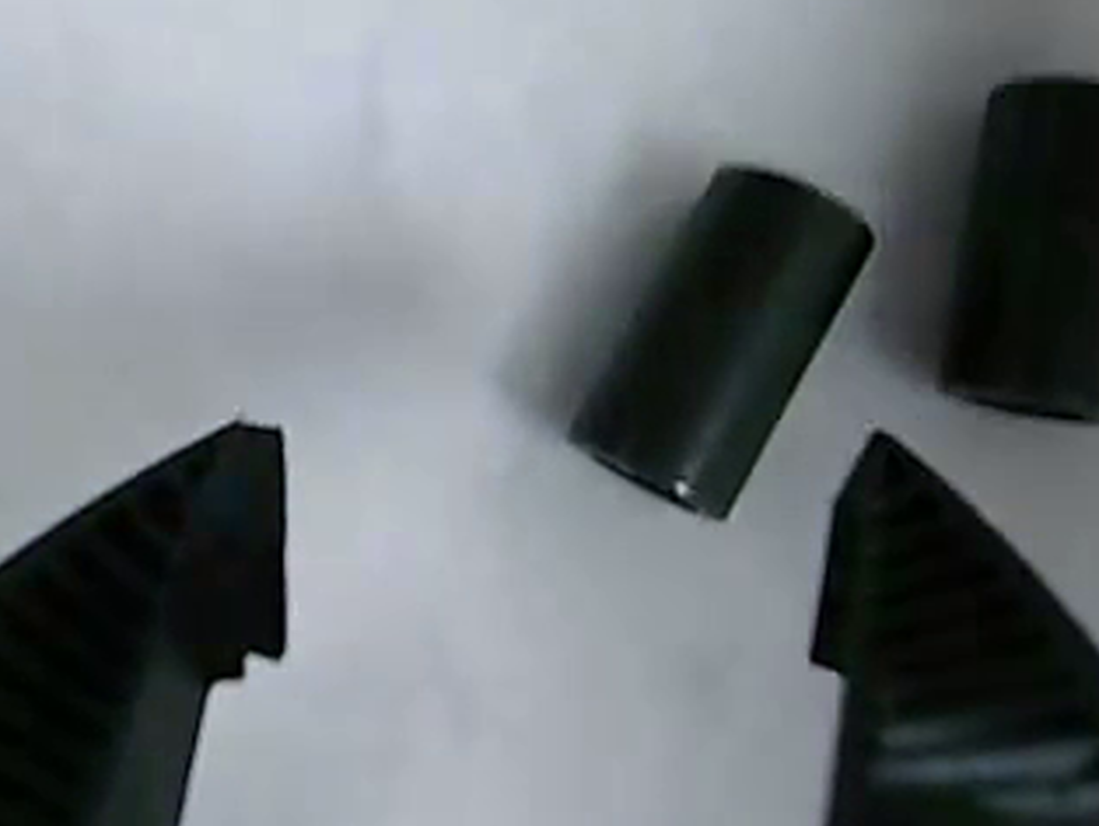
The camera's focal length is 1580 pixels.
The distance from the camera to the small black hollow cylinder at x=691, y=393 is 150 mm.
